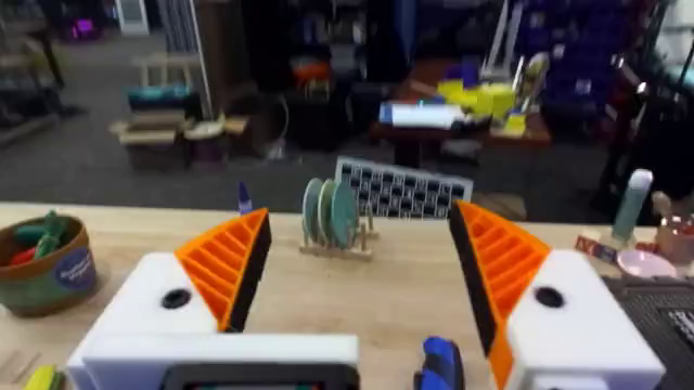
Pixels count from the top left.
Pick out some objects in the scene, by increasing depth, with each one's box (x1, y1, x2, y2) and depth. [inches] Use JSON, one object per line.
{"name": "brown green pot", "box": [0, 216, 98, 316], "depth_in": 22.3}
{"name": "pink bowl", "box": [617, 250, 677, 277], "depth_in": 24.6}
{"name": "green plate", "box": [318, 179, 336, 245], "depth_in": 25.5}
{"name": "green plate", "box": [303, 179, 323, 243], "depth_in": 25.5}
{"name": "green plate", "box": [330, 182, 358, 249], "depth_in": 25.6}
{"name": "blue marker", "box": [239, 182, 253, 214], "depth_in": 27.9}
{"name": "yellow green object", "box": [502, 113, 526, 138], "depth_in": 59.9}
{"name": "yellow green object", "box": [475, 83, 515, 119], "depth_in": 61.3}
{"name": "blue plastic object", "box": [378, 103, 393, 125], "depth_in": 63.9}
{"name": "black and white keyboard", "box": [335, 157, 473, 219], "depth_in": 68.1}
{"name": "yellow green object", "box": [437, 80, 478, 110], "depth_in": 75.9}
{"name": "blue plastic object", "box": [445, 61, 480, 89], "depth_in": 78.2}

